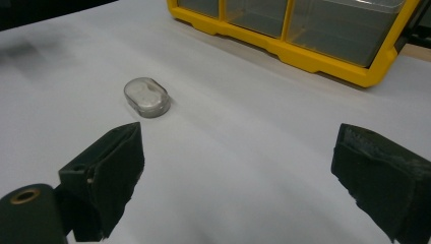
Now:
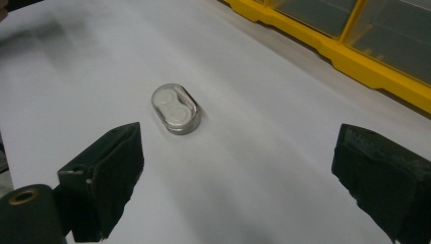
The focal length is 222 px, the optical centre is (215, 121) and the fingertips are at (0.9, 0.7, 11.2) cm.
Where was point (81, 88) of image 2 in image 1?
[55, 91]
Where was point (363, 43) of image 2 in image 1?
[300, 40]
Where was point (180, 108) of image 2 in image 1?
[150, 94]
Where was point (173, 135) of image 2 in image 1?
[144, 119]
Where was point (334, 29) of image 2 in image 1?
[276, 31]
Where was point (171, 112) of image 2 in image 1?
[142, 97]
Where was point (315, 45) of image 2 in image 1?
[263, 45]
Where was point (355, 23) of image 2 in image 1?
[289, 24]
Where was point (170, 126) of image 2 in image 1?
[141, 108]
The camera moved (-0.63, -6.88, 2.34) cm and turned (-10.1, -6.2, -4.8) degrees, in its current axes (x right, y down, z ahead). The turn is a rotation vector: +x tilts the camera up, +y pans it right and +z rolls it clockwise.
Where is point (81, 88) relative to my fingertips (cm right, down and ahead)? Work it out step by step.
Same point in image 1: (55, 91)
Lens distortion: small
Corrected for the turn = (55, 91) rotated by (10.1, 6.2, 4.8) degrees = (88, 41)
Disparity in y = 41 - 88 = -47 px
Pixels from centre = 41 - 121 = -80 px
Depth = (focal length × move down - pixels from centre × move ahead) / disparity = (222 × (-6.88) - (-80) × 2.34) / (-47) = (-1527.36 - (-187.2)) / (-47) = -1340.16 / (-47) = 28.5 cm
Right of the camera = (x - centre x) × depth / focal length = (81 - 215) × 28.5 / 222 = -17.2 cm
Down from the camera = (y - centre y) × depth / focal length = (88 - 121) × 28.5 / 222 = -4.2 cm
From the fingertips = (right, down, depth) - fingertips = (-17.2, -4.2, 28.5) - (0.9, 0.7, 11.2) = (-18.1, -4.9, 17.3) cm
Would the fingertips close on that exact spot? no
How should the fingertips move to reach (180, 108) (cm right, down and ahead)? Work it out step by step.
Same point in image 1: (150, 94)
Lens distortion: small
Corrected for the turn = (150, 94) rotated by (10.1, 6.2, 4.8) degrees = (178, 50)
Disparity in y = 50 - 108 = -58 px
Pixels from centre = 50 - 121 = -71 px
Depth = (focal length × move down - pixels from centre × move ahead) / disparity = (222 × (-6.88) - (-71) × 2.34) / (-58) = (-1527.36 - (-166.14)) / (-58) = -1361.22 / (-58) = 23.5 cm
Right of the camera = (x - centre x) × depth / focal length = (180 - 215) × 23.5 / 222 = -3.7 cm
Down from the camera = (y - centre y) × depth / focal length = (108 - 121) × 23.5 / 222 = -1.4 cm
From the fingertips = (right, down, depth) - fingertips = (-3.7, -1.4, 23.5) - (0.9, 0.7, 11.2) = (-4.6, -2.1, 12.3) cm
Would the fingertips close on that exact spot? no
